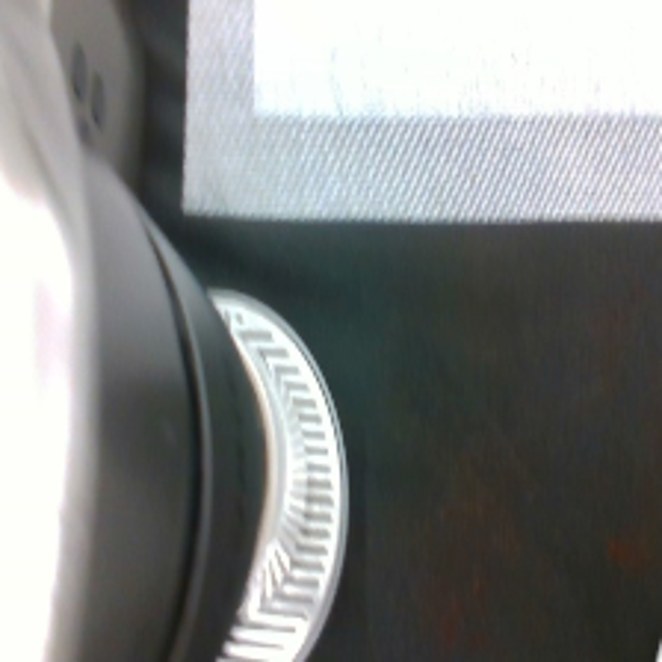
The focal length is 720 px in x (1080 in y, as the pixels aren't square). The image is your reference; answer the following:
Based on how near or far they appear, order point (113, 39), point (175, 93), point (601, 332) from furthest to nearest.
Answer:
point (175, 93)
point (601, 332)
point (113, 39)

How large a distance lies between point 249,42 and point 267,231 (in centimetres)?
8.1

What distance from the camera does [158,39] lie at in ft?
1.481

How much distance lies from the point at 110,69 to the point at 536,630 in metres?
0.303

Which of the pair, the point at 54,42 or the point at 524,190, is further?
the point at 524,190

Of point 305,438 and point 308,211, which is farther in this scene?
point 308,211

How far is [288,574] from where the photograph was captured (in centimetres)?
38.6

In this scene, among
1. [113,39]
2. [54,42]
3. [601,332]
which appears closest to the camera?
[54,42]

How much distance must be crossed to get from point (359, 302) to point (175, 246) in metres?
0.112

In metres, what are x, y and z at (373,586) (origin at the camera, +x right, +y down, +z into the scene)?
(0.018, 0.095, 0.407)

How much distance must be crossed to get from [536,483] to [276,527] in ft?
0.484

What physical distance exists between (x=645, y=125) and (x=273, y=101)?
220 mm

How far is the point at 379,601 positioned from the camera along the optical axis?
1.332 ft

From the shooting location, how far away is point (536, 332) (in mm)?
418

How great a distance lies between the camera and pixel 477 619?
0.402 metres

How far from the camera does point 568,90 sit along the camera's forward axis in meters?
0.434

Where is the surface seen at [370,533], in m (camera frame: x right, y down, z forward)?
(0.017, 0.076, 0.410)

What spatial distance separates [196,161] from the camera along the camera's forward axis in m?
0.441

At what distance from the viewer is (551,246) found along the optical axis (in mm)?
423

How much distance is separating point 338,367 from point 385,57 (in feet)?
0.428

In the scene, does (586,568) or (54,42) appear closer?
(54,42)

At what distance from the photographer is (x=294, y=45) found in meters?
0.447

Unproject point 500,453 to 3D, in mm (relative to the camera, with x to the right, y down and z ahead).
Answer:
(90, 46, 411)
